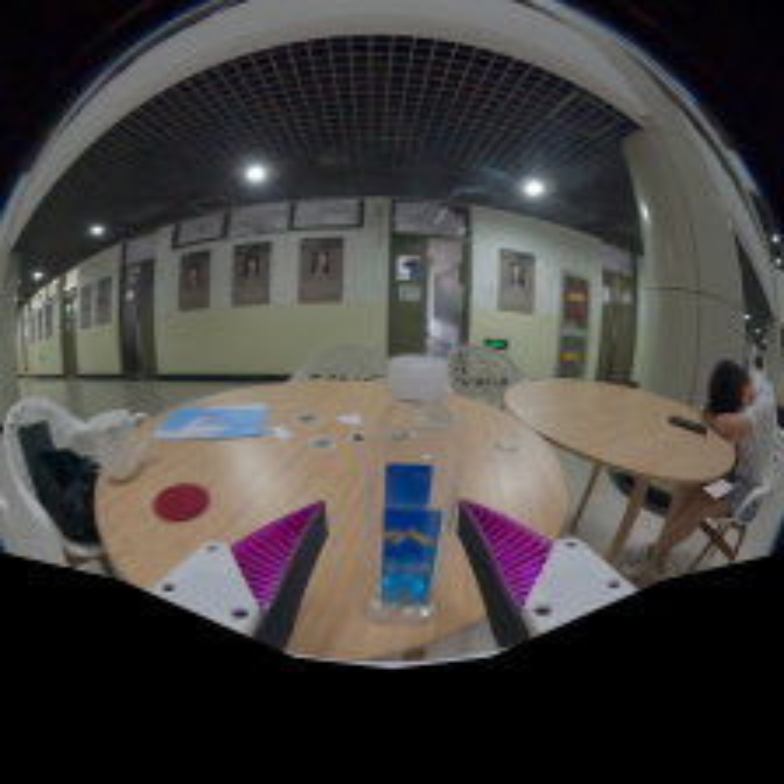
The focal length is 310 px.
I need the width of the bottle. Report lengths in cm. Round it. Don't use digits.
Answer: Five centimetres.
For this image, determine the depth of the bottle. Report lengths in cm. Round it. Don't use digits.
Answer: Seventeen centimetres.
